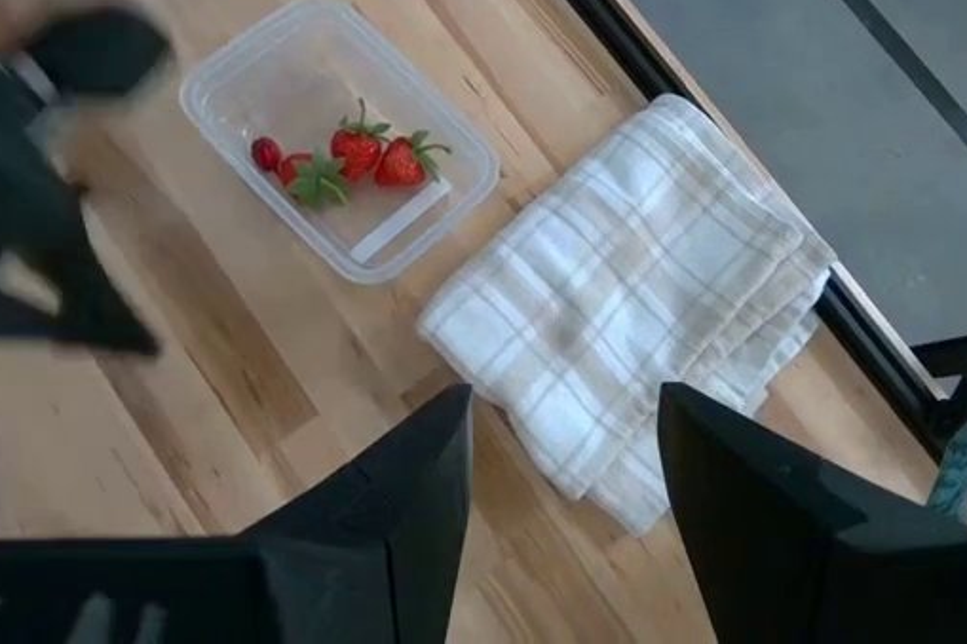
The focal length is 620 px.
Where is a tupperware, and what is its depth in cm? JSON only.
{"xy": [266, 75], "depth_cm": 40.5}
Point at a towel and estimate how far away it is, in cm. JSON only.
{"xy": [627, 331], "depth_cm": 39.4}
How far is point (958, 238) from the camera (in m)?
1.52
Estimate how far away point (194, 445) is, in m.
0.36
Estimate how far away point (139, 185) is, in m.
0.39
